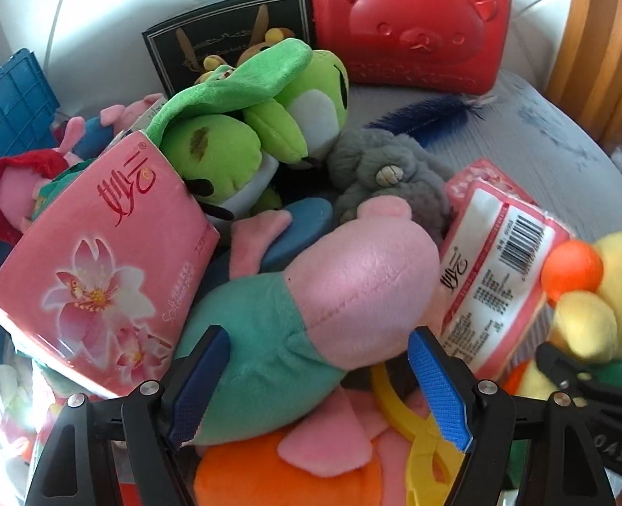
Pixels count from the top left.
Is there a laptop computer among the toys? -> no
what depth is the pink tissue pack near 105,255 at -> Estimated at 9.4 cm.
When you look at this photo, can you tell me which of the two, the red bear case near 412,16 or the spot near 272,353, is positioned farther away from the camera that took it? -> The red bear case is further away.
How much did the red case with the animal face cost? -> The photo can't tell us what the red case cost.
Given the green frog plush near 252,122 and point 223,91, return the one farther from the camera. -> The green frog plush near 252,122, by depth.
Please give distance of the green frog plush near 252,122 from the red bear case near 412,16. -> Best guess: 30.2 cm.
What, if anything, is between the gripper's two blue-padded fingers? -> a pink and teal plush toy
